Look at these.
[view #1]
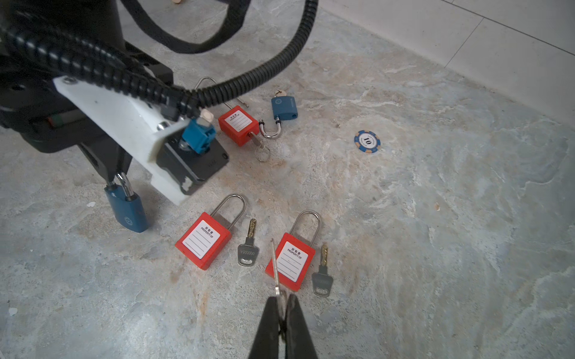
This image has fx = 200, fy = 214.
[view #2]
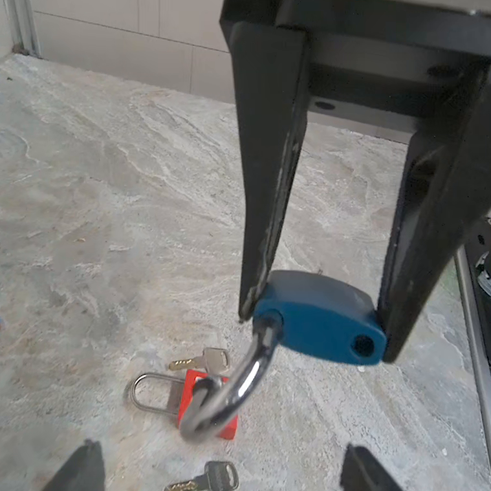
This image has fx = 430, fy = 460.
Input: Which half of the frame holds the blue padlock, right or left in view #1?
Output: left
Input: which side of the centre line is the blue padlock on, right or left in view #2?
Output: right
